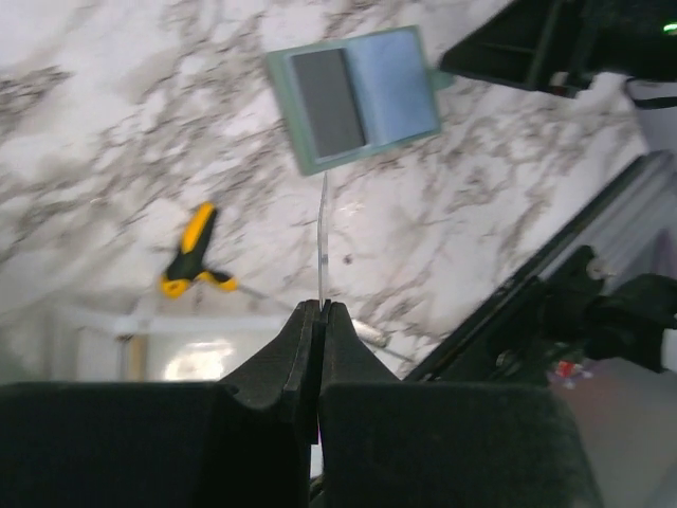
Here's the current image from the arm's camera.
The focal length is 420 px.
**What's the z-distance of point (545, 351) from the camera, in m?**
0.505

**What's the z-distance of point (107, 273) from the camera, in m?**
0.308

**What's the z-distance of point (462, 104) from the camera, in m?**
0.432

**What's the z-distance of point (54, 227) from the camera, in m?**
0.292

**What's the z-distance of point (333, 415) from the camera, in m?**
0.032

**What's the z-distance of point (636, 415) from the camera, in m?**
0.604

